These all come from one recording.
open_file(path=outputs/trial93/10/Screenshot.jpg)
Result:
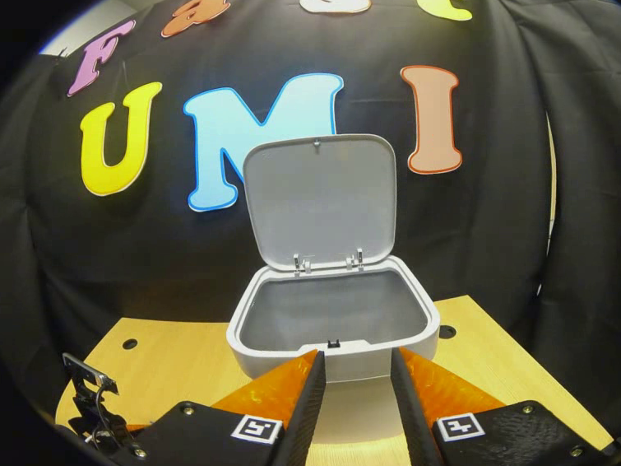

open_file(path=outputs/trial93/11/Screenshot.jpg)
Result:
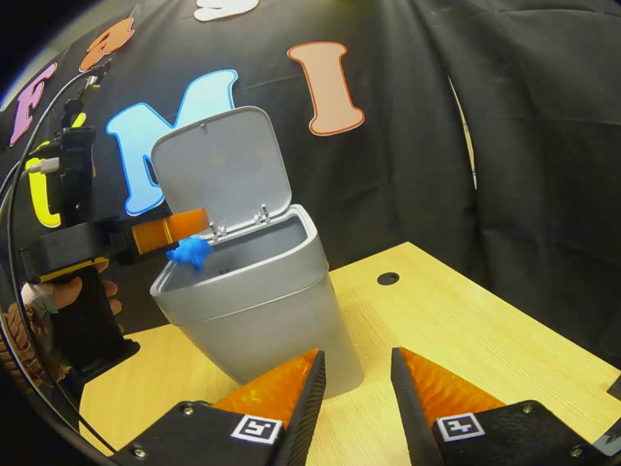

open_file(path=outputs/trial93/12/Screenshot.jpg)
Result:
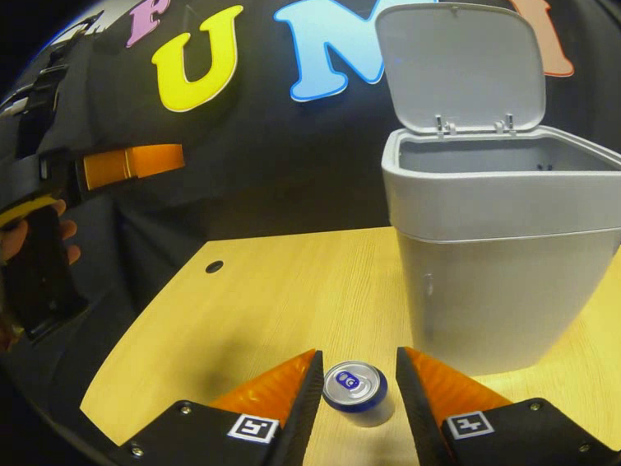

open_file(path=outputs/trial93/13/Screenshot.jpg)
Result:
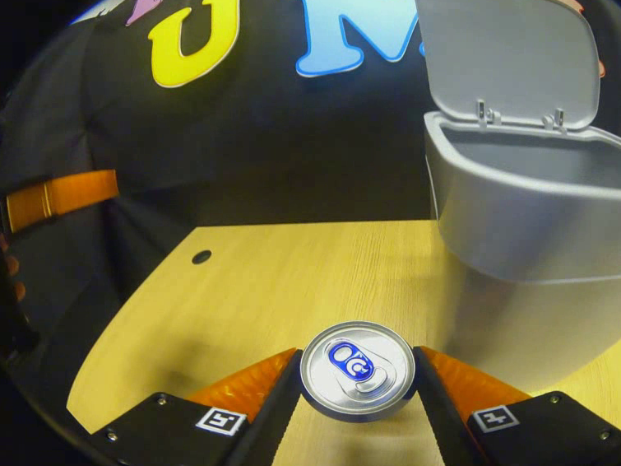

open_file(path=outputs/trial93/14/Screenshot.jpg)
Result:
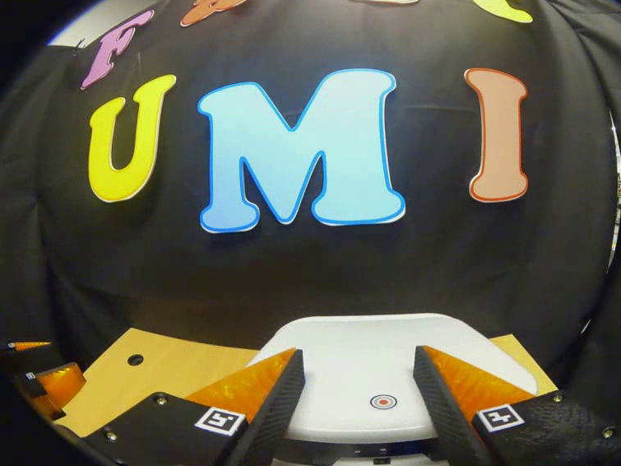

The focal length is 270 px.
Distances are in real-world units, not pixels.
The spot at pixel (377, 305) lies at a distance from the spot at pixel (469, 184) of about 30.4 cm.
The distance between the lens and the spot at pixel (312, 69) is 36.4 cm.
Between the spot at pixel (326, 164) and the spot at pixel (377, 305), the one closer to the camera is the spot at pixel (326, 164).
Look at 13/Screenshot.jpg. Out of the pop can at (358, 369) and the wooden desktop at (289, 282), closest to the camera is the pop can.
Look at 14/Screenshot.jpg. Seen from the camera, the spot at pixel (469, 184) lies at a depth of 38.0 cm.
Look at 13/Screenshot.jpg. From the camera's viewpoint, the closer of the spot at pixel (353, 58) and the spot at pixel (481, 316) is the spot at pixel (481, 316).
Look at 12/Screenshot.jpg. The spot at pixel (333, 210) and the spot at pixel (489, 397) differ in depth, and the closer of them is the spot at pixel (489, 397).
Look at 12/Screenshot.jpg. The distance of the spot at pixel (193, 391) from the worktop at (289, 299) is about 27.6 cm.
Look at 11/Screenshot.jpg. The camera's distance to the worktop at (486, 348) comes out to 29.5 cm.
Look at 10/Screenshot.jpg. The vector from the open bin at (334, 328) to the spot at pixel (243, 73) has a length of 59.3 cm.
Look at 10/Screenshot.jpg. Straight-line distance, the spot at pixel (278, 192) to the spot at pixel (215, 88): 36.9 cm.
